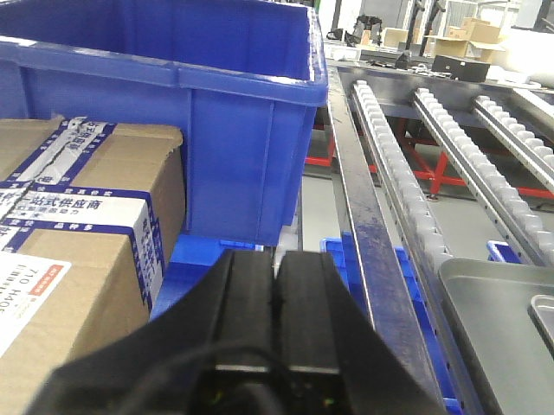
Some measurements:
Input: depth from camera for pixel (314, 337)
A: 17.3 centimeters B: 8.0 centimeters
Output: B: 8.0 centimeters
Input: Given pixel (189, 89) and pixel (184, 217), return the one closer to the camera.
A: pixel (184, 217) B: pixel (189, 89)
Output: B: pixel (189, 89)
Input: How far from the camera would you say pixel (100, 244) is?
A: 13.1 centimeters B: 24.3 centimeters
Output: B: 24.3 centimeters
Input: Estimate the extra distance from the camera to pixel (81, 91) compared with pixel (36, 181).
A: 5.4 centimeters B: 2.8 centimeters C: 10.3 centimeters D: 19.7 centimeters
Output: A: 5.4 centimeters
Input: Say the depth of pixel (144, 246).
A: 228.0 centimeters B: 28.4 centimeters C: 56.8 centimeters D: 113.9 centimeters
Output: B: 28.4 centimeters
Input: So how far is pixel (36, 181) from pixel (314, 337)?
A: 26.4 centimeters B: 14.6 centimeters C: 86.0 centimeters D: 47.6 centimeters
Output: A: 26.4 centimeters
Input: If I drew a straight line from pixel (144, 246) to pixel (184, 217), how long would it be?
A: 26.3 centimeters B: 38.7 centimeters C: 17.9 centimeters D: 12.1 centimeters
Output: D: 12.1 centimeters
